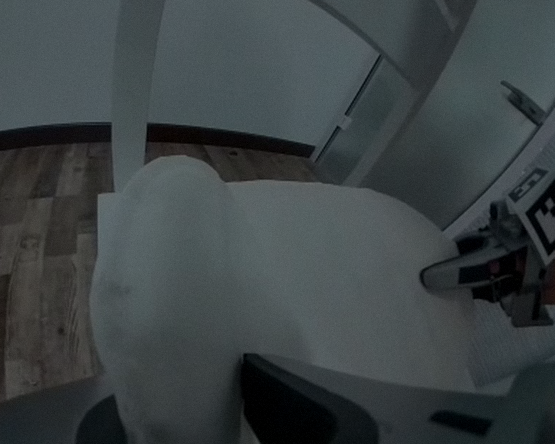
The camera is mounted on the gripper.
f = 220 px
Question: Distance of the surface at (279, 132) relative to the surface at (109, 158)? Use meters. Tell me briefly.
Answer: Straight line: 1.01 m.

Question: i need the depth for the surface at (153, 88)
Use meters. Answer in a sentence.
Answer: The depth is 0.82 m.

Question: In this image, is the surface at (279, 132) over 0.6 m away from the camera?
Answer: Yes.

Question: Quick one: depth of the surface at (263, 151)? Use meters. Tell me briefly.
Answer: Close to 1.42 m.

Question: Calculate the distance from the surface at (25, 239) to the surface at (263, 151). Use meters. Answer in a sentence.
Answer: That's roughly 1.33 m.

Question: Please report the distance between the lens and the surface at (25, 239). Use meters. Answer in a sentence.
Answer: I'd estimate 0.38 m.

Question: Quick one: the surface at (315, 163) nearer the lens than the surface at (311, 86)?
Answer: No.

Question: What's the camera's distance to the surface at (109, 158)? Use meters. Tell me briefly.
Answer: Roughly 0.78 m.

